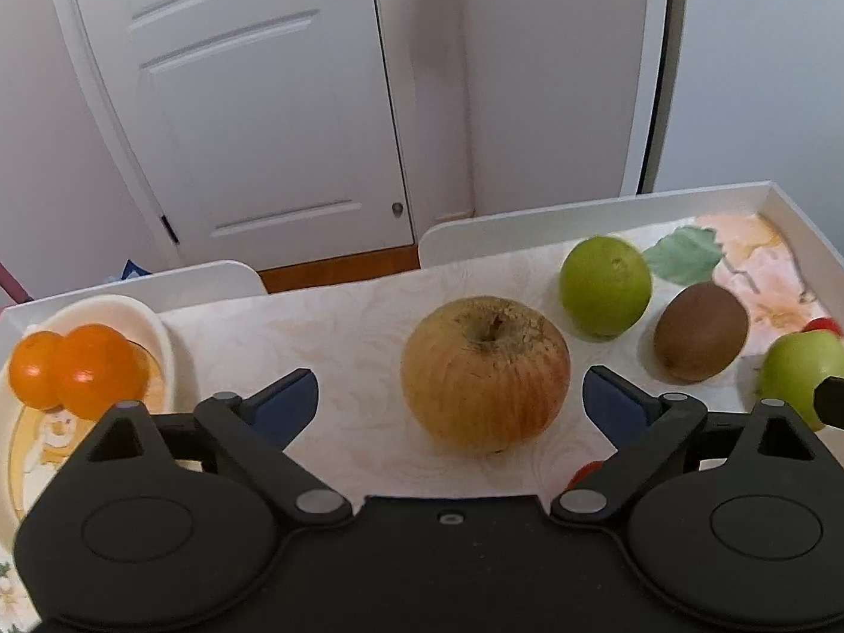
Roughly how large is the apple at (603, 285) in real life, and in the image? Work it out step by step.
Actual span ≈ 5.1 cm
Edges: (567, 311), (644, 258)
Span in the image = √((644 - 567)² + (311 - 258)²) = 93 px
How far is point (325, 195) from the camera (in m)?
1.242
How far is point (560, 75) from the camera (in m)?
0.455
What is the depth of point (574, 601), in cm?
4.1
